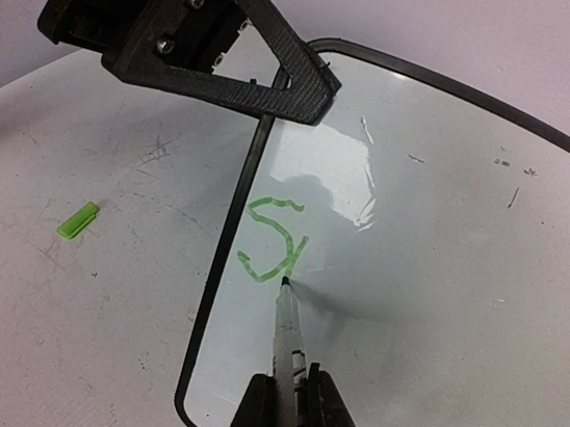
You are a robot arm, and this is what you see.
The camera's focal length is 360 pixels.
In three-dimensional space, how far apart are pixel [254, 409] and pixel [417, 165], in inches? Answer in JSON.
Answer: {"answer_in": 3.8}
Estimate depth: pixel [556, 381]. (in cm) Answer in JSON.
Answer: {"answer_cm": 11.3}
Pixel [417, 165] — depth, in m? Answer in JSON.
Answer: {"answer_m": 0.122}
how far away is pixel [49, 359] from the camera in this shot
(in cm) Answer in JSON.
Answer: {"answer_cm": 20.4}
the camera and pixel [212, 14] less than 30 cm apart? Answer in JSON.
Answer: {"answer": true}
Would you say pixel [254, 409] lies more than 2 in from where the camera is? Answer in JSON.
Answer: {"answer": true}
